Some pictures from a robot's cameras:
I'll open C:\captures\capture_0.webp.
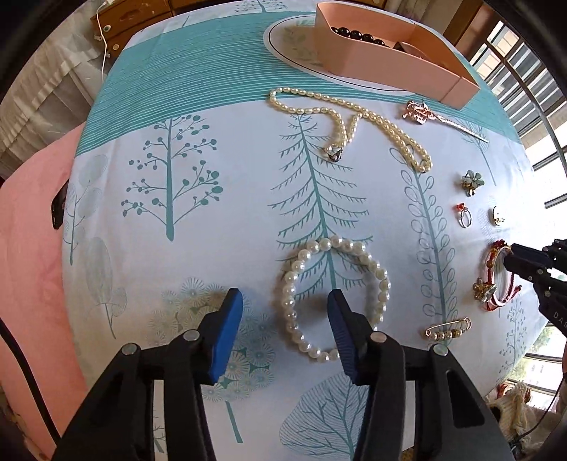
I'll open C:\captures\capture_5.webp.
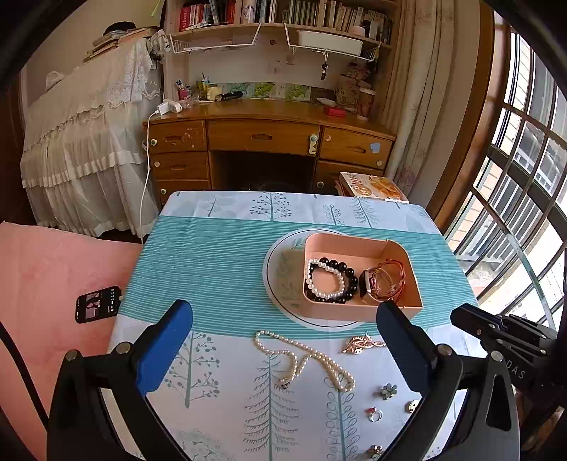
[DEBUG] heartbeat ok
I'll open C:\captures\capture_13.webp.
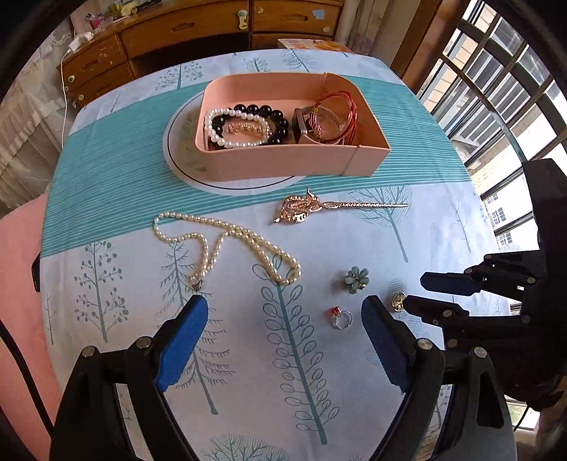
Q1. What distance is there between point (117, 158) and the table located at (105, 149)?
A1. approximately 1.6 inches

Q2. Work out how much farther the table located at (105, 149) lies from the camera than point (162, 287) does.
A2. approximately 1.5 inches

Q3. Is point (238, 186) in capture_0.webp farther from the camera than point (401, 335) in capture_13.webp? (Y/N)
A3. Y

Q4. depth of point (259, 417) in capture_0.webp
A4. approximately 4.5 inches

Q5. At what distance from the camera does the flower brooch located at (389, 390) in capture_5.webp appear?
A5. approximately 8.1 inches

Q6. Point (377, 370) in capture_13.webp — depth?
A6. approximately 6.4 inches

